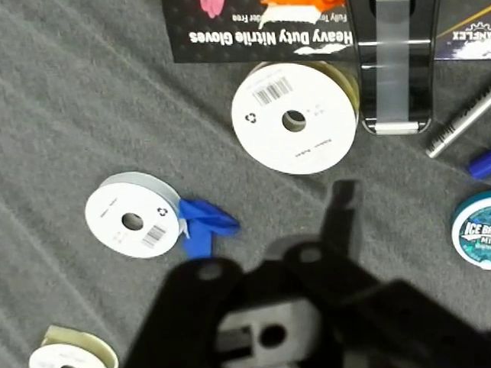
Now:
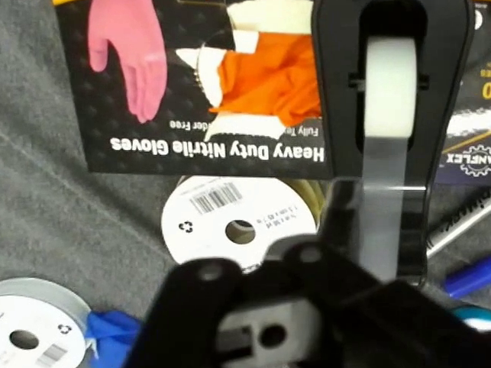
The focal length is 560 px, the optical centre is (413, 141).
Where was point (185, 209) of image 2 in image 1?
[249, 102]
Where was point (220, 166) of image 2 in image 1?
[272, 53]
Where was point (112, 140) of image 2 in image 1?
[190, 34]
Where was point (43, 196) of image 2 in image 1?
[141, 100]
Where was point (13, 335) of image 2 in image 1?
[124, 218]
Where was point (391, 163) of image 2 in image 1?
[398, 26]
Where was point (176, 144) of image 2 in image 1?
[238, 35]
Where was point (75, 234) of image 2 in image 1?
[166, 132]
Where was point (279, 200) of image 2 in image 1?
[322, 91]
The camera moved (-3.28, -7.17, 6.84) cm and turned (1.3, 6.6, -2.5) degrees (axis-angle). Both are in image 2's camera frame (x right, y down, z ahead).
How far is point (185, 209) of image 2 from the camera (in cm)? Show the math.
In image 1: (249, 102)
Lens distortion: small
Corrected for the turn = (249, 102) rotated by (-1.3, -6.6, 2.5) degrees = (178, 105)
Disparity in y = 105 - 209 = -104 px
Pixels from centre = 105 - 141 = -36 px
Depth = (focal length * move down - pixels from centre * move ahead) / disparity = (560 * (-7.17) - (-36) * 6.84) / (-104) = (-4015.2 - (-246.24)) / (-104) = -3768.96 / (-104) = 36.2 cm
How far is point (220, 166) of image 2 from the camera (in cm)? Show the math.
In image 1: (272, 53)
Lens distortion: small
Corrected for the turn = (272, 53) rotated by (-1.3, -6.6, 2.5) degrees = (206, 55)
Disparity in y = 55 - 166 = -111 px
Pixels from centre = 55 - 141 = -86 px
Depth = (focal length * move down - pixels from centre * move ahead) / disparity = (560 * (-7.17) - (-86) * 6.84) / (-111) = (-4015.2 - (-588.24)) / (-111) = -3426.96 / (-111) = 30.9 cm
